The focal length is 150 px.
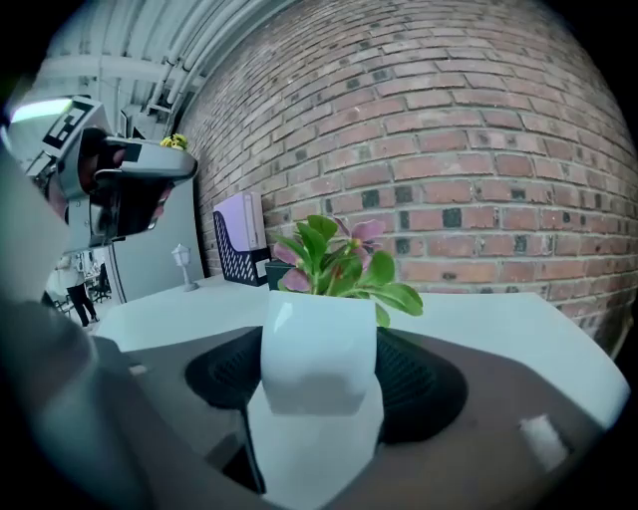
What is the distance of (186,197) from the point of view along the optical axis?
0.70m

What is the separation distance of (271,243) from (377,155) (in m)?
0.43

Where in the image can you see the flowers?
(335,253)

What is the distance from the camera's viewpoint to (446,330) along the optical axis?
0.18 meters

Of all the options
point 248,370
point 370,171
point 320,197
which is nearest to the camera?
point 248,370

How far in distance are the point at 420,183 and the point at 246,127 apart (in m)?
0.71

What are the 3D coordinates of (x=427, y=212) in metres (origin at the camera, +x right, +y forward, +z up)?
(0.236, 0.283, 0.091)

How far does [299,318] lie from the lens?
7.0cm

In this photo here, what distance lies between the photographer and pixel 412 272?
32.2cm

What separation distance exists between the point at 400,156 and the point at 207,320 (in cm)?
57.6

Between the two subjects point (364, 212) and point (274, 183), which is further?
point (274, 183)

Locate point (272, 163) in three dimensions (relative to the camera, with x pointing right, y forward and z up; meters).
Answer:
(-0.163, 0.467, 0.316)

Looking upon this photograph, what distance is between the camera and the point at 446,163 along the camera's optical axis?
238 mm

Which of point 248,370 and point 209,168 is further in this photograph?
point 209,168

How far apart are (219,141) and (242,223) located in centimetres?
61.6

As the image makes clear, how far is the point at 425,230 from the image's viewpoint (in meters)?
0.29

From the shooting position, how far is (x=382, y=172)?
31.3cm

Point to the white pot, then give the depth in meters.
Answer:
[316,345], 0.065 meters

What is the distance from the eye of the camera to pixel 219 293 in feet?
1.48
